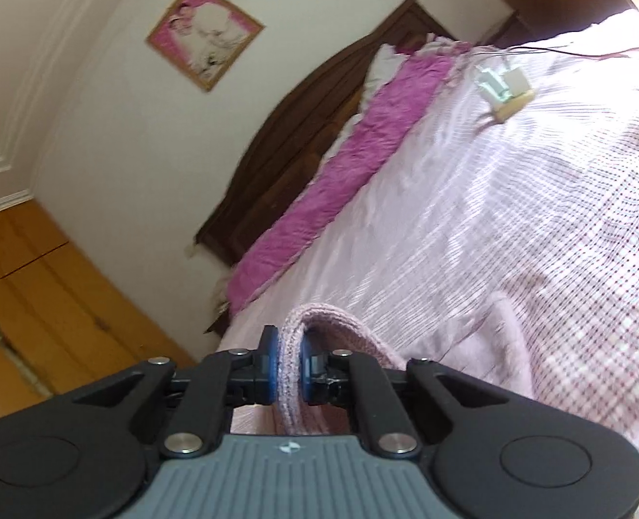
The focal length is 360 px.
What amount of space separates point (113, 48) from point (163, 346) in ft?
8.09

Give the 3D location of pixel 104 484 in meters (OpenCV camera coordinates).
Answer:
(-0.032, 0.035, 0.041)

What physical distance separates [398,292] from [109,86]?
271.2 centimetres

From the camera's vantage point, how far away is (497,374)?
26.7 centimetres

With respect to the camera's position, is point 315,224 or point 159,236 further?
point 159,236

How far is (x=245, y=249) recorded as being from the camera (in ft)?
7.95

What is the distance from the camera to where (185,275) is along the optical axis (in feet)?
8.82

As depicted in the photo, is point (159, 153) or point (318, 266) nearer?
point (318, 266)

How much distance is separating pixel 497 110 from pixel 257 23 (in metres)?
1.88

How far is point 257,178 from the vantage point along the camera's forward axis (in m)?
2.28

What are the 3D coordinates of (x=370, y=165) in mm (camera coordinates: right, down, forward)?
(234, -422, 1591)

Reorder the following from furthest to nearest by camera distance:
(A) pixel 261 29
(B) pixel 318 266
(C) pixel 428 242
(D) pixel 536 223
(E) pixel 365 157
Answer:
(A) pixel 261 29, (E) pixel 365 157, (B) pixel 318 266, (C) pixel 428 242, (D) pixel 536 223

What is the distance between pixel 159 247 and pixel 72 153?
1.14 metres

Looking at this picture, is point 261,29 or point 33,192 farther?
point 33,192

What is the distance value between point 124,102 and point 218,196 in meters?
1.05

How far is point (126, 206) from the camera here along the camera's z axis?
8.320 feet

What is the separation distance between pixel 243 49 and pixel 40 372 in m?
2.57

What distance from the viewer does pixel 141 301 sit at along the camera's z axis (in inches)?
112.05

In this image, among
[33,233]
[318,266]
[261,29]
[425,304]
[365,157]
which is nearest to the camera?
[425,304]

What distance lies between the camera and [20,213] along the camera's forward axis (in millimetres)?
2402

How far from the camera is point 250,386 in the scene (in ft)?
0.31

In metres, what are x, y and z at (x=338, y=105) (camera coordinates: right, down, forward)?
(0.127, -0.937, 2.073)

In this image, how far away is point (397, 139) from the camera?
5.074 ft
